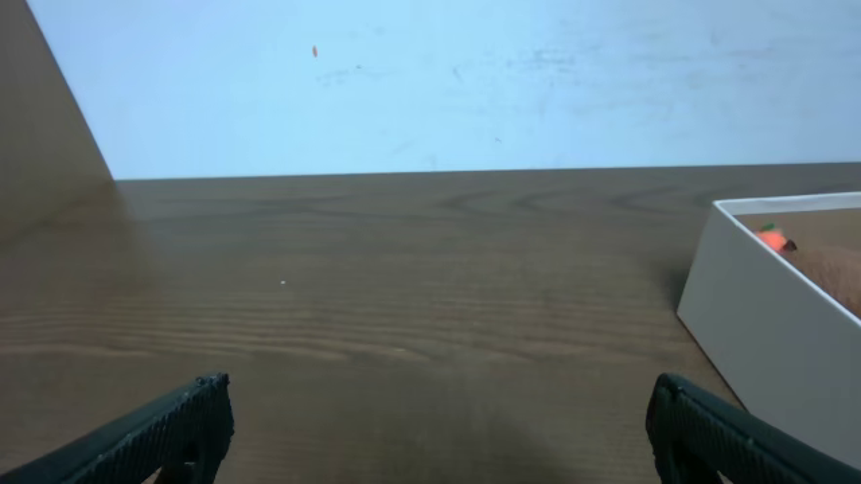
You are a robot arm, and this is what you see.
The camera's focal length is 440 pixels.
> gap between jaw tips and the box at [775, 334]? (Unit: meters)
0.243
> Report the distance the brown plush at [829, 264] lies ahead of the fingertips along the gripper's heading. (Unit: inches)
5.7
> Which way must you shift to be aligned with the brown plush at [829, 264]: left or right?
right
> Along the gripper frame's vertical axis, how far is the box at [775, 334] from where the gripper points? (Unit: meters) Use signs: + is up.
-0.080
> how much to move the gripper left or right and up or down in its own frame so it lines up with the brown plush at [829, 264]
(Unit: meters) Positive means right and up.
(0.226, -0.047)
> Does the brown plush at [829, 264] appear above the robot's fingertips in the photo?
yes
